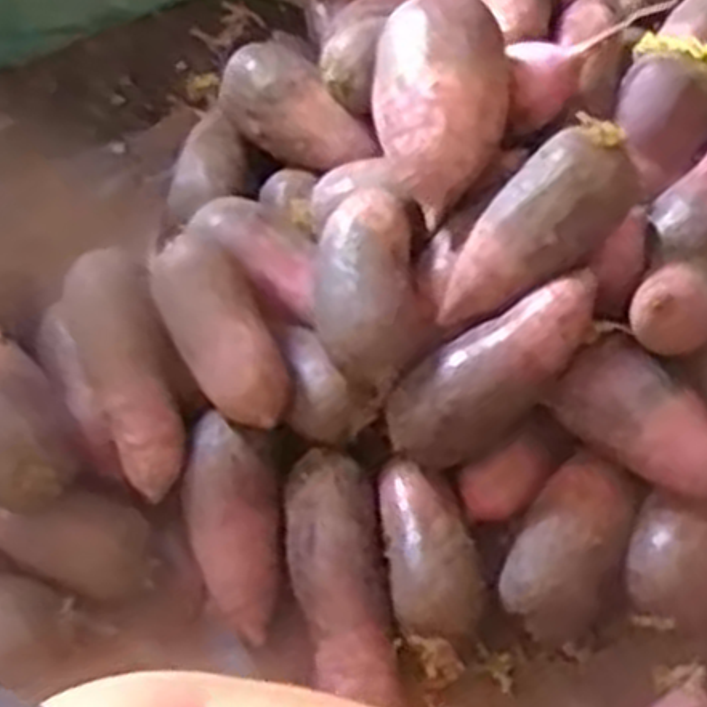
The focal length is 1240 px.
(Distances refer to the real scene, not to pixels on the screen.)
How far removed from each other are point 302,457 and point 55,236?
332 mm

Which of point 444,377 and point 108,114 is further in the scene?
point 108,114

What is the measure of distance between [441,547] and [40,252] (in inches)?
17.58

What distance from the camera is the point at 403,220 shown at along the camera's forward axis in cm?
86.7

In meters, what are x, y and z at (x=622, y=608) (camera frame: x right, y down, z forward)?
(0.186, 0.176, 0.843)

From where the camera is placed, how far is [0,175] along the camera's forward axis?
3.580ft

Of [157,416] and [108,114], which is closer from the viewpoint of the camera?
[157,416]

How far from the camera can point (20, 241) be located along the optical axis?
1057 mm

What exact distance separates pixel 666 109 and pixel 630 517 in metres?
0.302

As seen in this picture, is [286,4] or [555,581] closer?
[555,581]

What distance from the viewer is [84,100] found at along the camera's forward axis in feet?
3.700

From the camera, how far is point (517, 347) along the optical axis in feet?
2.658

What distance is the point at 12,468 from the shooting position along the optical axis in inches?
32.10

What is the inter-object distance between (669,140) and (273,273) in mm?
307

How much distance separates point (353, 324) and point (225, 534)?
170 mm

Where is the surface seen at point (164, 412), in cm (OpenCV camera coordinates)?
(-13.0, 4.1, 86.8)

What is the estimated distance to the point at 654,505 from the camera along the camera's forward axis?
2.753 ft

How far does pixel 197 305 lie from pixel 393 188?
0.158 m

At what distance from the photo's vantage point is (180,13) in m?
1.157

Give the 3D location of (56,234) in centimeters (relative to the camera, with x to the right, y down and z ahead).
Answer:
(-24.8, -9.9, 106.5)

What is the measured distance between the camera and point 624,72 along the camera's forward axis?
0.946 meters
